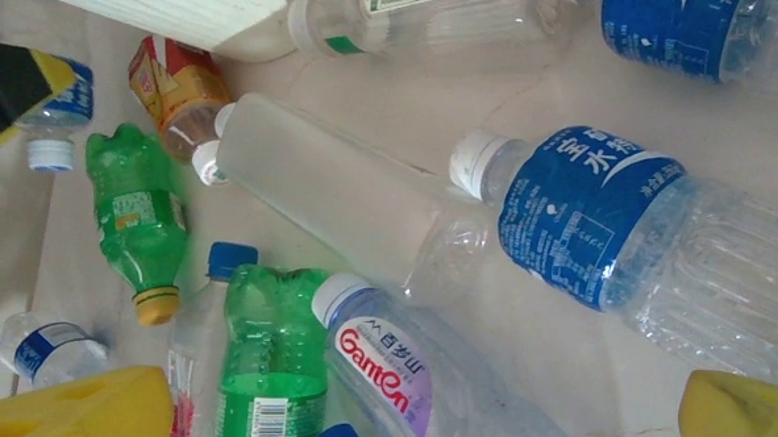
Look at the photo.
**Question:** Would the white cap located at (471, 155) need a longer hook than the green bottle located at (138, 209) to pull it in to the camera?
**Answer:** No

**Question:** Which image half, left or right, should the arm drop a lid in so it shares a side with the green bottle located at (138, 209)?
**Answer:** Left

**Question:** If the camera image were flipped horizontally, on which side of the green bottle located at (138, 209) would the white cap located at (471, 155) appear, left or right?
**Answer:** Left

